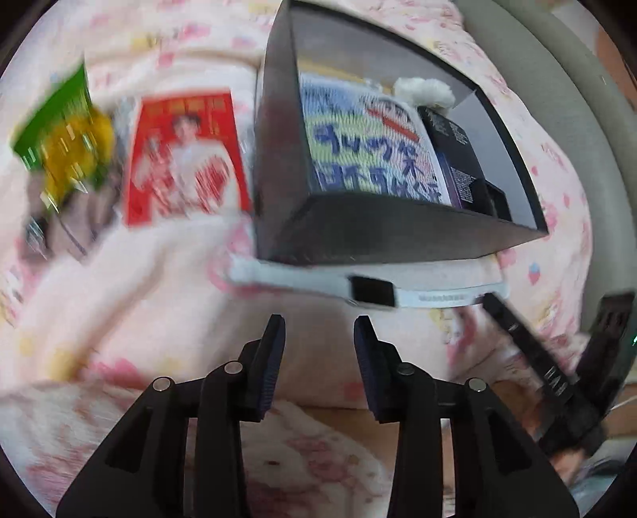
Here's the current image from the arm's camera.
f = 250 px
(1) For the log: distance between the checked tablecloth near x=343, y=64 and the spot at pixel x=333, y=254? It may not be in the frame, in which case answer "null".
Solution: null
